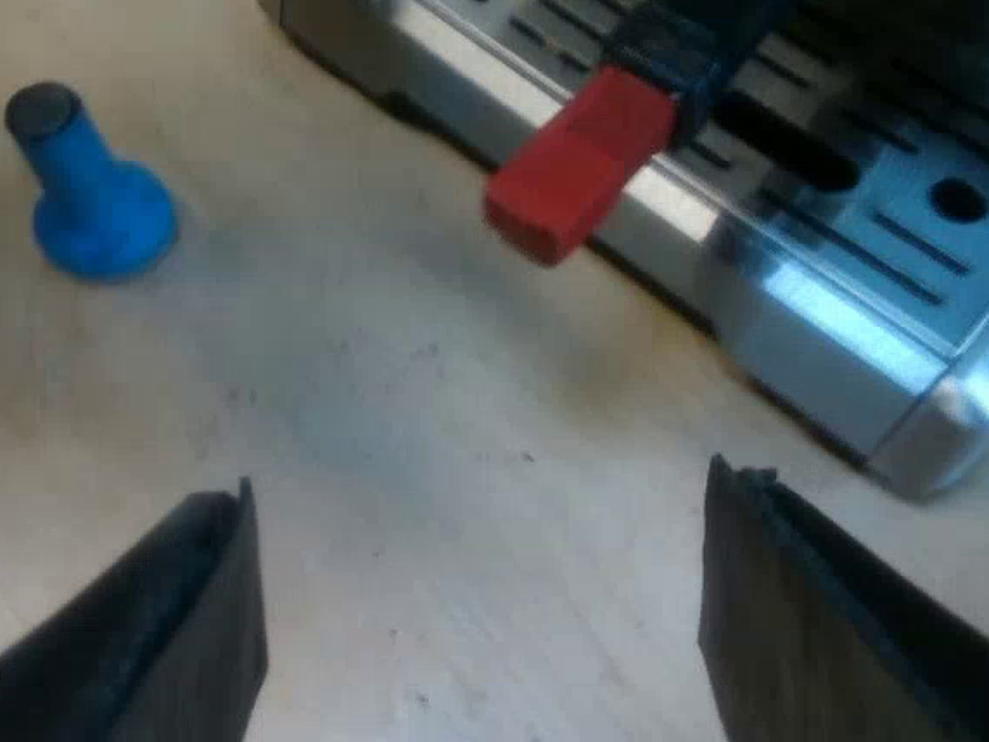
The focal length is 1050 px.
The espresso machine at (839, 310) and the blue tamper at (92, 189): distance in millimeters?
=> 249mm.
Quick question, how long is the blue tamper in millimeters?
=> 73mm.
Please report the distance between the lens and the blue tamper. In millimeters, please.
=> 364mm.
